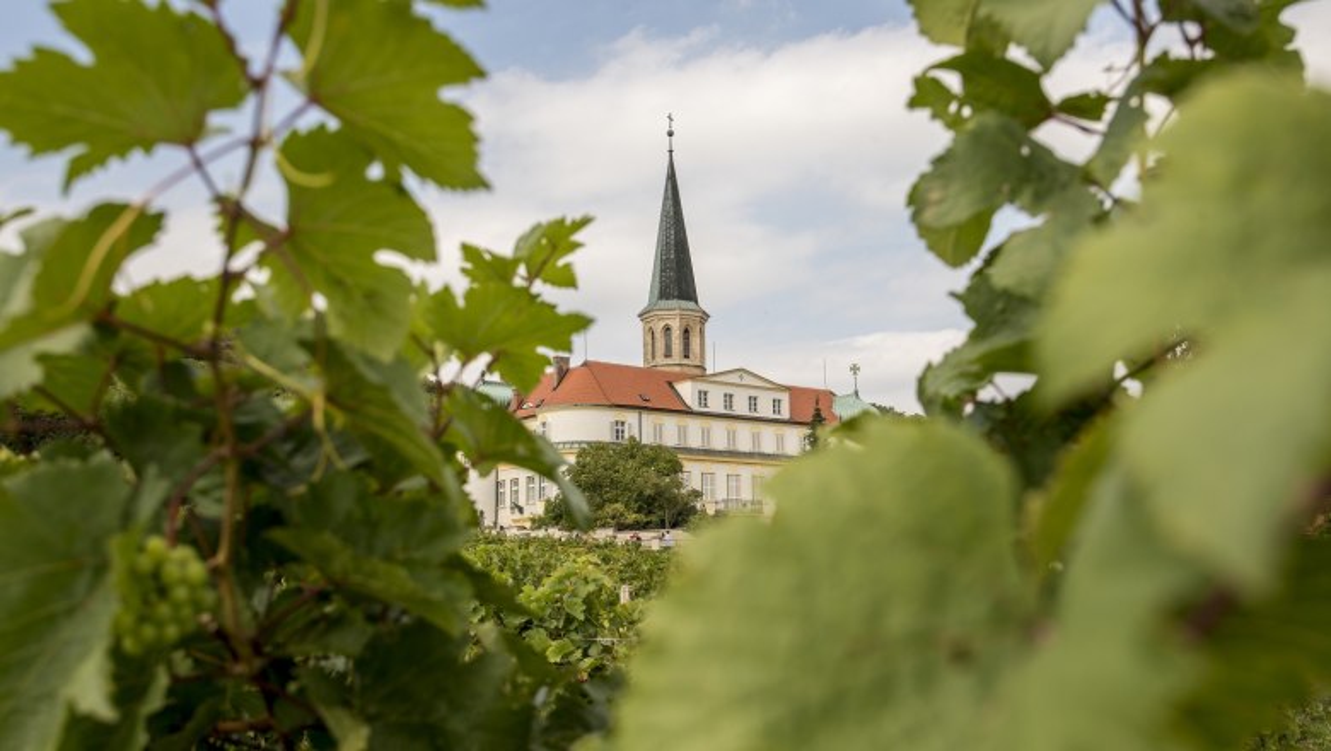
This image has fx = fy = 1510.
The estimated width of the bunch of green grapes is 7 centimetres.
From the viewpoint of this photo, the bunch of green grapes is 126 centimetres away.
